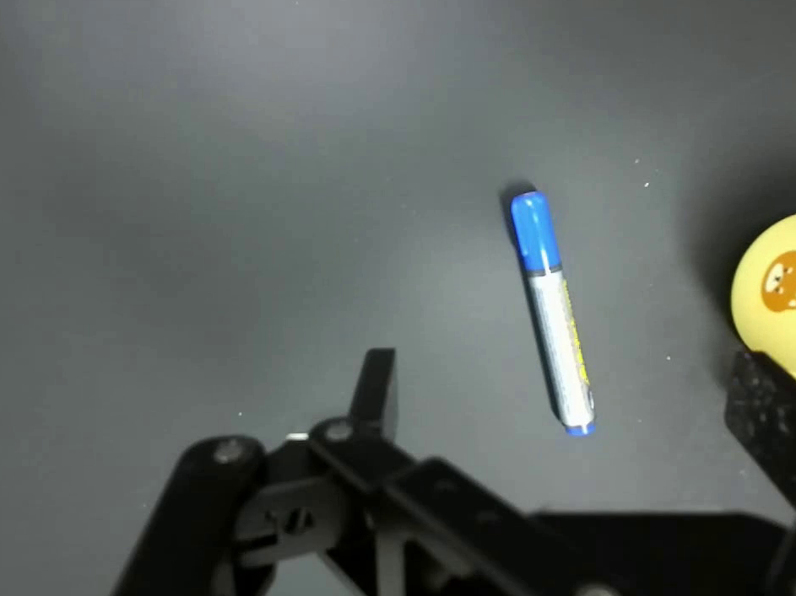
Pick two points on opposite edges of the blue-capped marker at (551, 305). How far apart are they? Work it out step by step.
True size ≈ 13.2 cm
Endpoints: (525, 193), (581, 435)
Size in pixels = √((581 − 525)² + (435 − 193)²) = 248 px
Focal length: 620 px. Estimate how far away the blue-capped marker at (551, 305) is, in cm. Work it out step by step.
Depth = focal length × true size ÷ size in pixels = 620 × 13.2 ÷ 248 = 33.0 cm
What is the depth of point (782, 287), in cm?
28.8
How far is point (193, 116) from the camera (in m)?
0.283
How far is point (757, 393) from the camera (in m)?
0.145
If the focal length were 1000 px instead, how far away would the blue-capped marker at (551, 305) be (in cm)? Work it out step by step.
Depth = focal length × true size ÷ size in pixels = 1000 × 13.2 ÷ 248 = 53.2 cm
